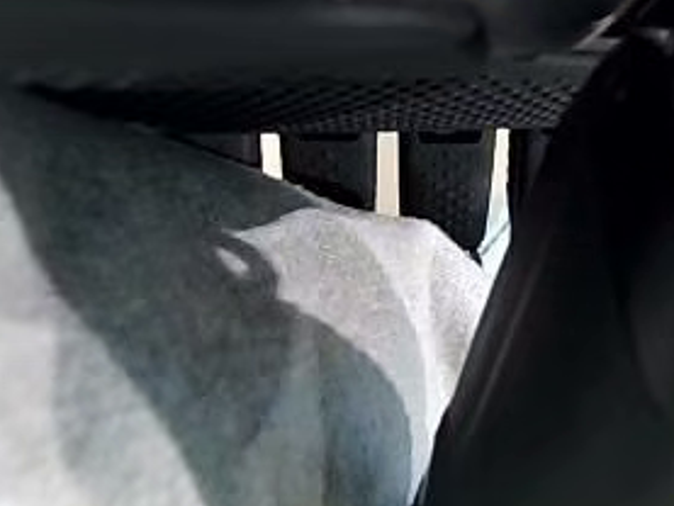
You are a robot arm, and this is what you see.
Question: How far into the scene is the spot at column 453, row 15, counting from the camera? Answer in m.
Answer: 0.064

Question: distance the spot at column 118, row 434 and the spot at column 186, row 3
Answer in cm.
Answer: 5.0

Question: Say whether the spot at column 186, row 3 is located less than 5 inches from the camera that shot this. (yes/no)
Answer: yes

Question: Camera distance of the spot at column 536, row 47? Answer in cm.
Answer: 6.9

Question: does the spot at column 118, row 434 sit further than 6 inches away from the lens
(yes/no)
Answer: no

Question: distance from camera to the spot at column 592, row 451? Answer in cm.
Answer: 7.9

